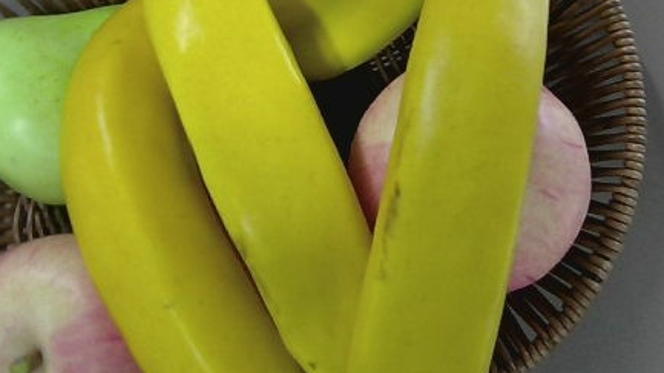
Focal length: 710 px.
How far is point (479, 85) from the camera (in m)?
0.187
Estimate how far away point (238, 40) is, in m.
0.208
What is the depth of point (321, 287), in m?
0.202
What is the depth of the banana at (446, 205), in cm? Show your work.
Physical size ≈ 3.6 cm
Endpoints: (383, 193), (517, 219)
Size in the image = √((517 - 383)² + (219 - 193)²) = 136 px
Depth = focal length · physical size / size in the image = 710 · 3.6 / 136 = 18.8 cm
